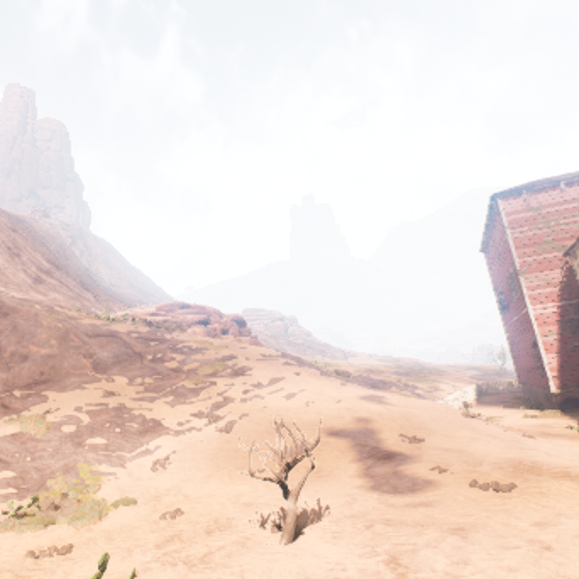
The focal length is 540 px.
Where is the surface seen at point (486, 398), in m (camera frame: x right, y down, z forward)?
(14.62, 8.13, 46.50)

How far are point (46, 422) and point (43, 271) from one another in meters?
26.8

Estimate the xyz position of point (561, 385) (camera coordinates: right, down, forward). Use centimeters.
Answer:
(1260, 436, 2939)

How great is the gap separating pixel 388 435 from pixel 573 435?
702 cm

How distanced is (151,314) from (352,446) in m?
24.4

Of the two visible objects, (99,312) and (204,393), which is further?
(99,312)

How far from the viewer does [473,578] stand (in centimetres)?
757

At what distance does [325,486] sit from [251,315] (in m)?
67.9

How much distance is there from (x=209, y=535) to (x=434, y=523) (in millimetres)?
3939

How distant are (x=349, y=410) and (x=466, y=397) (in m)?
25.2

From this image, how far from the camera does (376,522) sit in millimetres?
10607

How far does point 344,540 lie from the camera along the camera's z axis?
955 cm

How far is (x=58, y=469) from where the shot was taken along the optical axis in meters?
15.5

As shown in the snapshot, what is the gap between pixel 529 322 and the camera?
3122cm

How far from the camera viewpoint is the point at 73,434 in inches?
678

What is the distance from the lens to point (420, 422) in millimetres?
18311

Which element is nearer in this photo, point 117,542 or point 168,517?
point 117,542

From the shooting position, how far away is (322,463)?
15.1 m

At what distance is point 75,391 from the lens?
67.5ft

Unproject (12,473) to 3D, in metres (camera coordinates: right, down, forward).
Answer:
(-8.01, 5.27, 15.11)

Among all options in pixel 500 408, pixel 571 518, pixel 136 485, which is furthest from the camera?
pixel 500 408

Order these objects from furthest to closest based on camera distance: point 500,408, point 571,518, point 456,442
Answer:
point 500,408
point 456,442
point 571,518

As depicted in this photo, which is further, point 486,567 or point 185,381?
point 185,381
